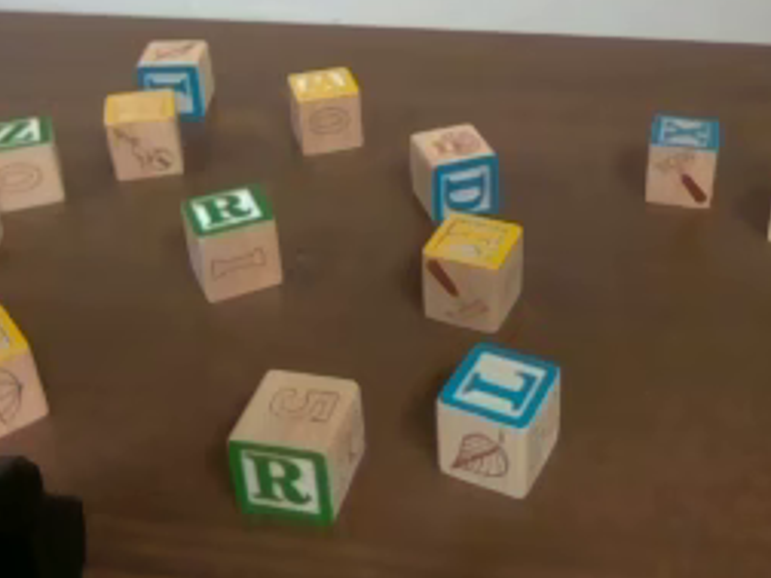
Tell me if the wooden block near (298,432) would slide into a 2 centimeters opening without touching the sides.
no

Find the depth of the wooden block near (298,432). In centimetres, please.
around 28.8 centimeters

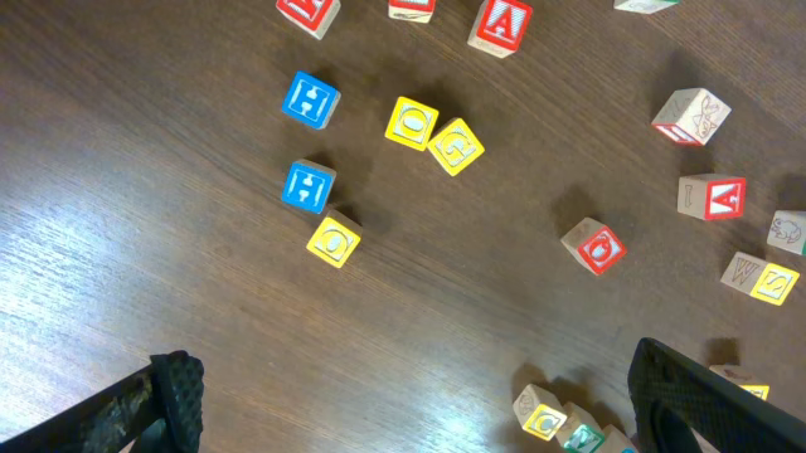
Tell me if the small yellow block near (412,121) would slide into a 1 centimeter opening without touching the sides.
no

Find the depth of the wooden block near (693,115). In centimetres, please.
around 29.3 centimeters

